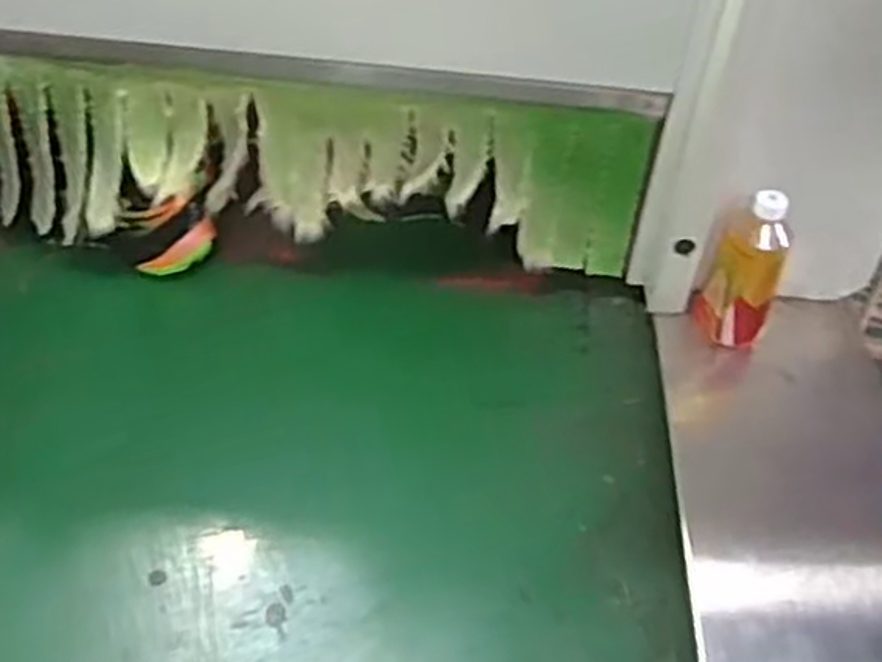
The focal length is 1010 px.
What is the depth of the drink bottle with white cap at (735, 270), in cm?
104.1
